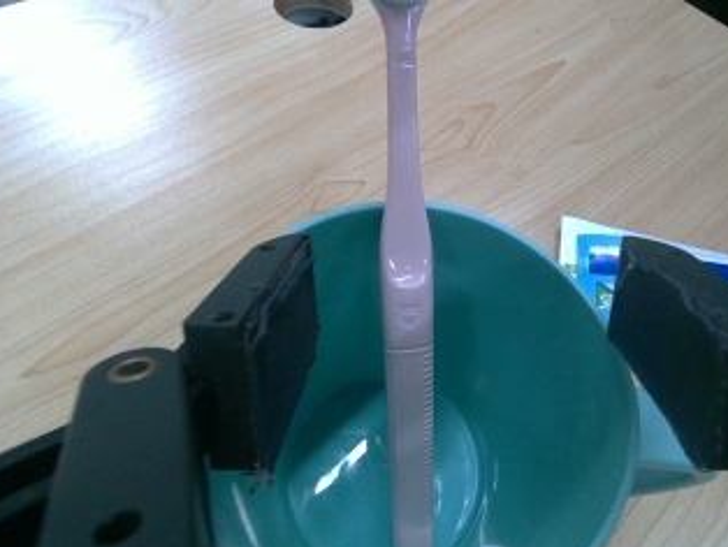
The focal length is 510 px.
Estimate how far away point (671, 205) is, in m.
0.275
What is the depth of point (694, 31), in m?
0.373
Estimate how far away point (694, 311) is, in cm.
7.7
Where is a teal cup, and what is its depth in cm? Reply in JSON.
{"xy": [546, 383], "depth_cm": 13.5}
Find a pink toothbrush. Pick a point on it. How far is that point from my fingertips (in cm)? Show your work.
Where the fingertips would meet: at (478, 287), depth ≈ 11.2 cm
Pink toothbrush: at (406, 288), depth ≈ 10.3 cm
Forward = object depth - fingertip depth = 10.3 - 11.2 = -0.9 cm
Right of the fingertips ≈ -1.5 cm
Down from the fingertips ≈ 0.0 cm
Total distance = √(forward² + right² + down²) = √((-0.9)² + (-1.5)² + 0.0²) = 1.7 cm
